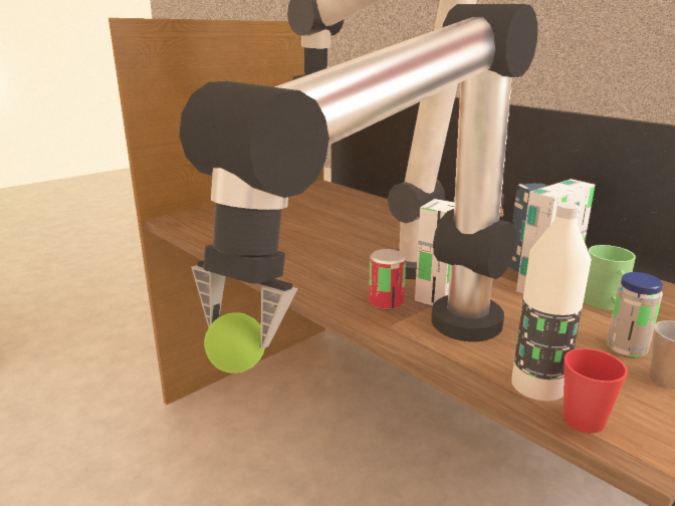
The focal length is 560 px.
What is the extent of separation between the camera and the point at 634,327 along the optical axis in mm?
953

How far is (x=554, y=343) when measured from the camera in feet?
2.726

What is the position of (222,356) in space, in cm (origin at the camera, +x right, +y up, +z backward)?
(-12.5, -11.3, -61.8)

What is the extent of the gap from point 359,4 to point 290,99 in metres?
0.773

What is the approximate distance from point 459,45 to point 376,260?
0.475 metres

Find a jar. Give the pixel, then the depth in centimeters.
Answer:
[634, 314], 94.5 centimeters

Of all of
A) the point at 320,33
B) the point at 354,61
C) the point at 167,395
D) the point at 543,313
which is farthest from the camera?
the point at 167,395

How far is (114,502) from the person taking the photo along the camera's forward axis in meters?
1.539

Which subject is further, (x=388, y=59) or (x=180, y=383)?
(x=180, y=383)

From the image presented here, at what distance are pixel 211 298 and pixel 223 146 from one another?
0.616 feet

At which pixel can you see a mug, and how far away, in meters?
(606, 274), 1.125 meters

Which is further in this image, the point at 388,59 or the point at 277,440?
the point at 277,440

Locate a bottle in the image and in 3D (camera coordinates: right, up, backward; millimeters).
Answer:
(550, 306), at (316, -80, -811)

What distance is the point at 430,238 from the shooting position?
3.674 ft

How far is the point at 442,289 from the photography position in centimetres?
114.3

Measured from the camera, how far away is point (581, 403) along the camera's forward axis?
783 millimetres

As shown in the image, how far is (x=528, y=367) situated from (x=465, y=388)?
0.108 metres

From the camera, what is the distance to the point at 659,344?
881 millimetres

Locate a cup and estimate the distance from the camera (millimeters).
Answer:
(588,393), 769 millimeters

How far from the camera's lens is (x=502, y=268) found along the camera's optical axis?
101.5cm

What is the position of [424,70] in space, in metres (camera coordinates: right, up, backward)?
(0.112, 0.236, -0.717)
